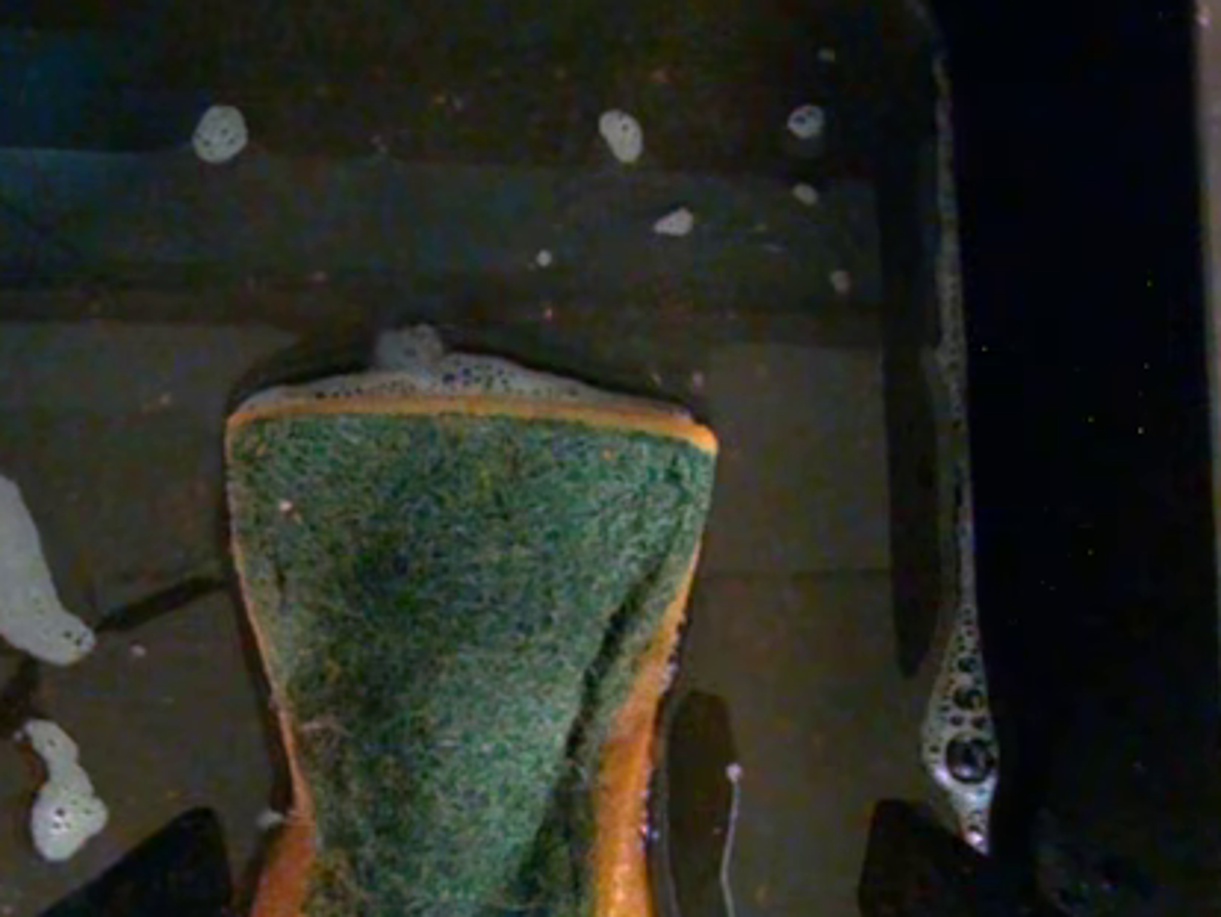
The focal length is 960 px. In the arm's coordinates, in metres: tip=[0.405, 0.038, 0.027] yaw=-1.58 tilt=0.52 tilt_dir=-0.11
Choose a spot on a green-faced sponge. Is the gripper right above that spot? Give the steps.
Green-faced sponge: at (464, 667)
Where the gripper would land: (542, 844)
Error right in the image: about -0.008 m
Error up in the image: about 0.019 m
Image right, in the arm's axes = (cos(yaw), sin(yaw)) = (cos(-1.58), sin(-1.58)) = (-0.009, -1.000)
Image up, in the arm's axes = (-sin(yaw), cos(yaw)) = (1.000, -0.009)
Move = error right * image right + error up * image up = -0.008 * (-0.009, -1.000) + 0.019 * (1.000, -0.009) = (0.019, 0.008) m
Goal = tip + move = (0.405, 0.038) + (0.019, 0.008) = (0.424, 0.046) m
Distance to move = sqrt(0.019^2 + 0.008^2) = 0.021 m
Lined up (within 0.02 m)? 0.021 >= 0.02, so no
